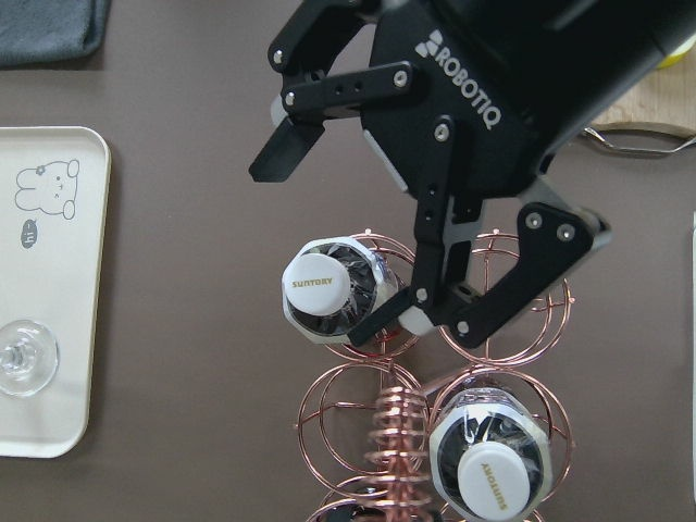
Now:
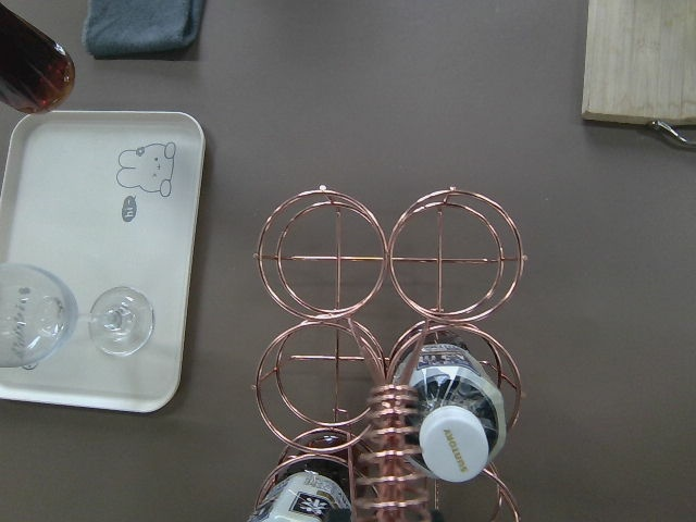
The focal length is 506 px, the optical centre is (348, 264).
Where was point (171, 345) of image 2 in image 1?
[77, 380]
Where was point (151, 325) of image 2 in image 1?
[56, 360]
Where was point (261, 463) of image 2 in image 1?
[180, 507]
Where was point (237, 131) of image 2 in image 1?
[146, 145]
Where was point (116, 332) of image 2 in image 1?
[17, 370]
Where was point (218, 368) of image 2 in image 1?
[130, 404]
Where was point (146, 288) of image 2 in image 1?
[49, 320]
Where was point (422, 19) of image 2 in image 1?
hidden
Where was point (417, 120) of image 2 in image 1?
[338, 129]
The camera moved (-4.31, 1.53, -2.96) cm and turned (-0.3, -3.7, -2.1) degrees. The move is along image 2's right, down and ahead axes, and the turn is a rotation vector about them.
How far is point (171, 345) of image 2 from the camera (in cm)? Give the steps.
In image 1: (77, 380)
Lens distortion: small
Without the rotation = (77, 380) rotated by (0.3, 3.7, 2.1) degrees = (114, 364)
Parallax in x = 114 - 171 = -57 px
Pixels from centre = 114 - 348 = -234 px
Depth = (focal length · move right - pixels from centre · move ahead) / parallax = (506 · (-4.31) - (-234) · (-2.96)) / (-57) = (-2180.86 - 692.64) / (-57) = -2873.5 / (-57) = 50.4 cm
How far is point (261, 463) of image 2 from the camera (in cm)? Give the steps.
In image 1: (180, 507)
Lens distortion: small
Without the rotation = (180, 507) rotated by (0.3, 3.7, 2.1) degrees = (207, 493)
Parallax in x = 207 - 261 = -54 px
Pixels from centre = 207 - 348 = -141 px
Depth = (focal length · move right - pixels from centre · move ahead) / parallax = (506 · (-4.31) - (-141) · (-2.96)) / (-54) = (-2180.86 - 417.36) / (-54) = -2598.22 / (-54) = 48.1 cm
